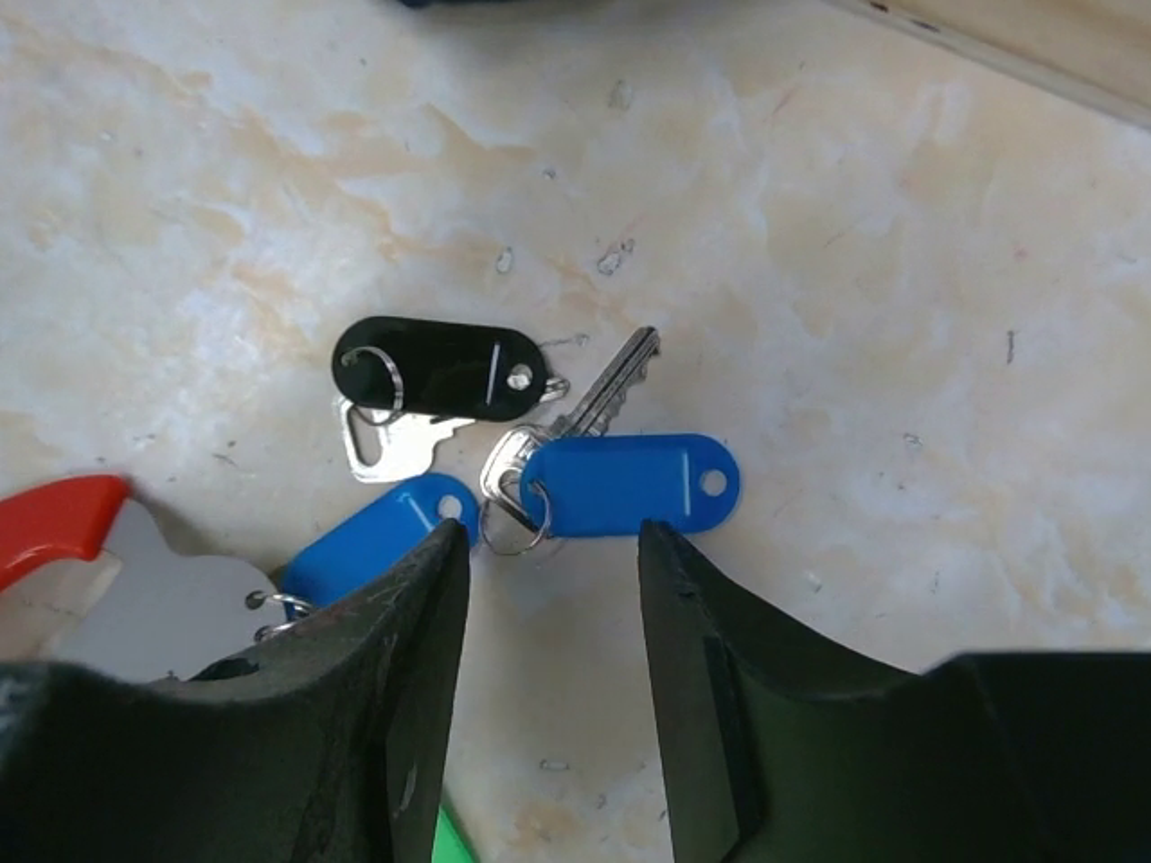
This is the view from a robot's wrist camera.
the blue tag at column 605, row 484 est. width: 2.2 cm.
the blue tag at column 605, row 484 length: 4.9 cm.
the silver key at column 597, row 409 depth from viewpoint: 16.1 cm.
